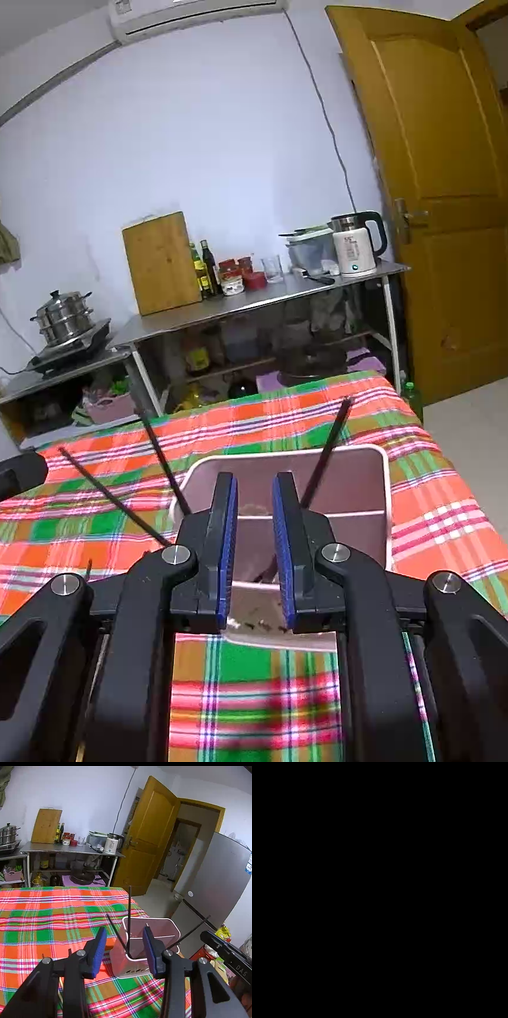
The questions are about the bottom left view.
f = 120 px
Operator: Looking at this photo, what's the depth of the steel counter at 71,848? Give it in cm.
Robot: Estimated at 113.7 centimetres.
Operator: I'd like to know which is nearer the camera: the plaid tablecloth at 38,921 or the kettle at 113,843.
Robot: The plaid tablecloth, it seems.
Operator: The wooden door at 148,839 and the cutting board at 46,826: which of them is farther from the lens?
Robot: The wooden door, I'd say.
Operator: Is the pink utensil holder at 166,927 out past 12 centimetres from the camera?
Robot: yes
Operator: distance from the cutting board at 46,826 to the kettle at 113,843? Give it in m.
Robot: It's about 0.857 metres.
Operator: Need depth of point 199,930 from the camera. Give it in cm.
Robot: About 94.8 centimetres from the camera.
